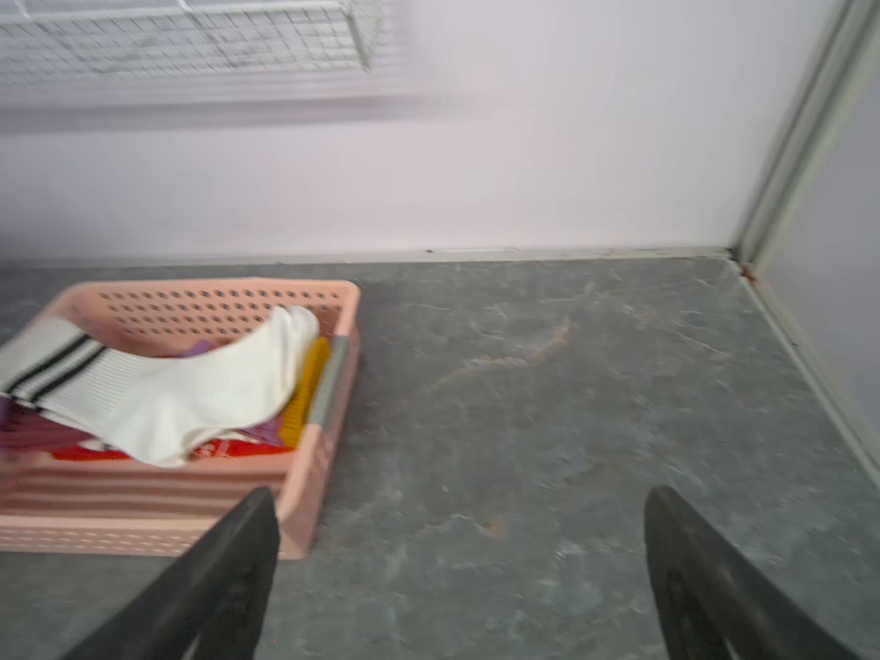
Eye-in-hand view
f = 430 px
* **gripper tip distance to the socks at x=155, y=403:** 14.8 inches.
* **gap fingertips the red sock at x=233, y=448:** 14.0 inches.
